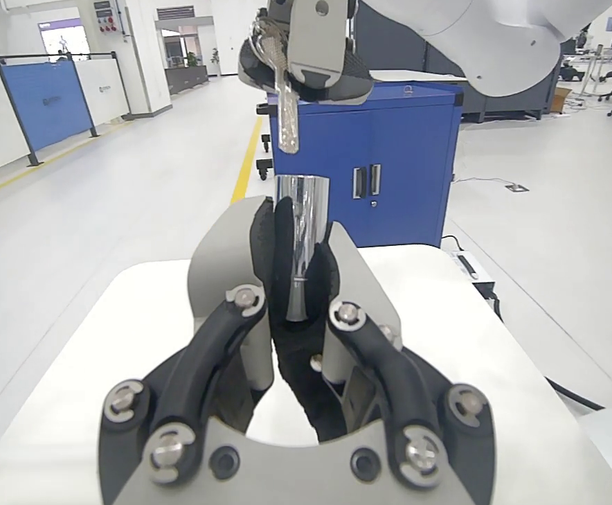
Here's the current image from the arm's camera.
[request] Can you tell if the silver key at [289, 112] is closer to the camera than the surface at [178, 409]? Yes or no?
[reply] No
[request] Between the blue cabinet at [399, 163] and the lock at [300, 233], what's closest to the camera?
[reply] I'd say the lock.
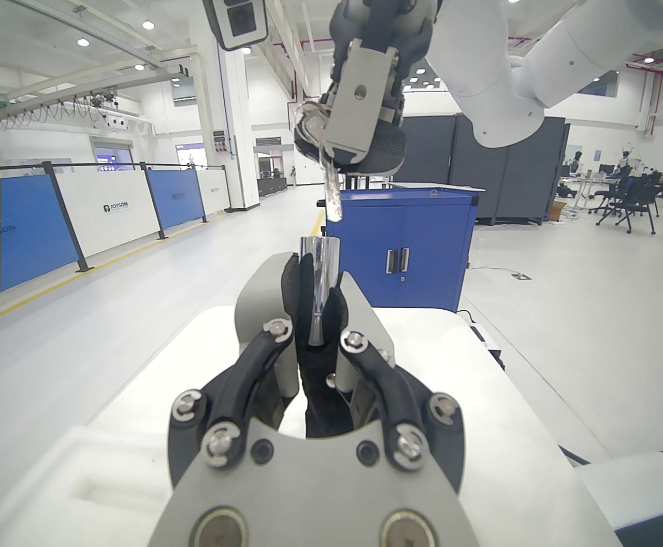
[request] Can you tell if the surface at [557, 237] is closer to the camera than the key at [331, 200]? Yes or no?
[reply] No
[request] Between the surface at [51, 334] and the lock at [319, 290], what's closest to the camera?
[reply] I'd say the lock at [319, 290].
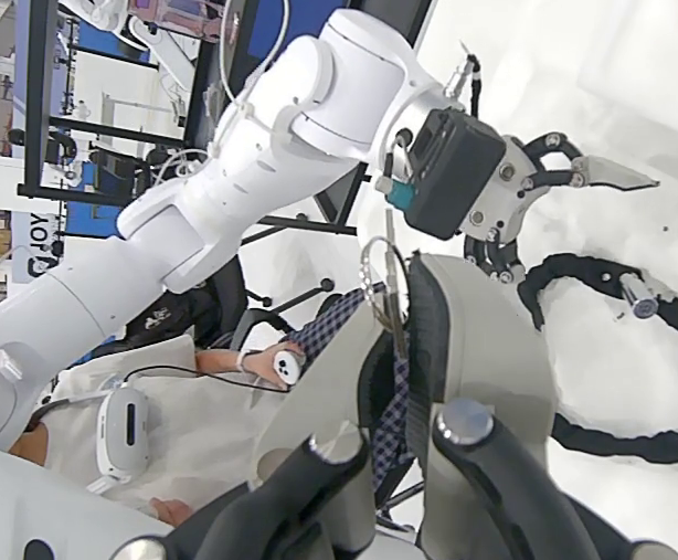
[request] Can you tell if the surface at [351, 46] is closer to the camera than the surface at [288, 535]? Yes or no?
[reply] No
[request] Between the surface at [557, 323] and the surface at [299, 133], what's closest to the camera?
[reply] I'd say the surface at [299, 133].
